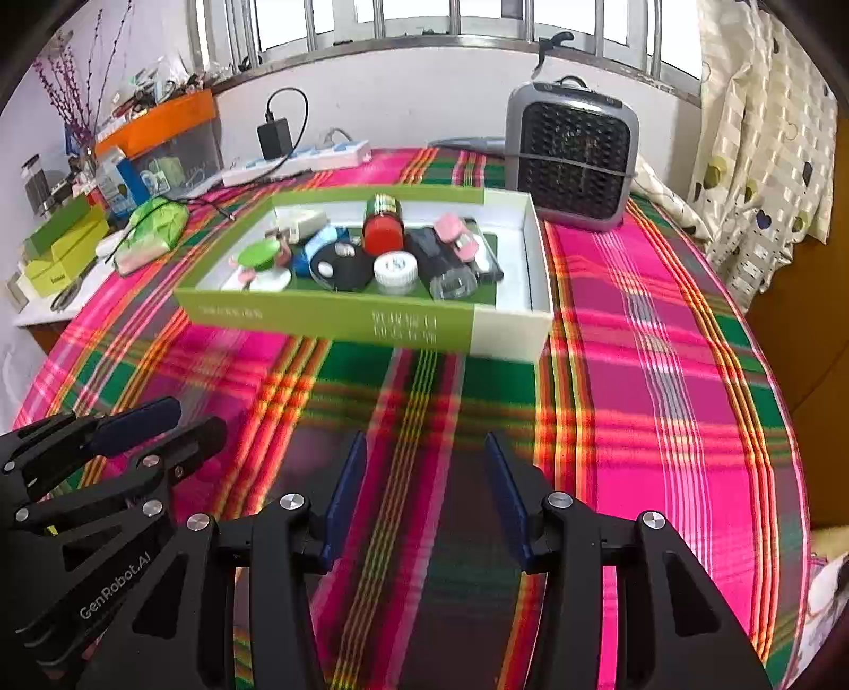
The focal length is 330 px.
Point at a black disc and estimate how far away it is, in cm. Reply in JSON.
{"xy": [339, 268], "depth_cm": 19.8}
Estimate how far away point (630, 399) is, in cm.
14.6
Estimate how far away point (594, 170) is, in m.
0.210
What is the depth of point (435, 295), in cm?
19.2
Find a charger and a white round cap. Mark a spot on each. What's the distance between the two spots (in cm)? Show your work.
Charger: at (275, 139), depth ≈ 38.7 cm
White round cap: at (396, 270), depth ≈ 19.0 cm
Offset in the image plane ≈ 35.7 cm
Depth offset = 38.7 − 19.0 = 19.7 cm
Distance = √(offset in the image plane² + depth offset²) = √(35.7² + 19.7²) = 40.8 cm
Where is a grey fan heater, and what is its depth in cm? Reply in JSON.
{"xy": [574, 159], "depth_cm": 21.1}
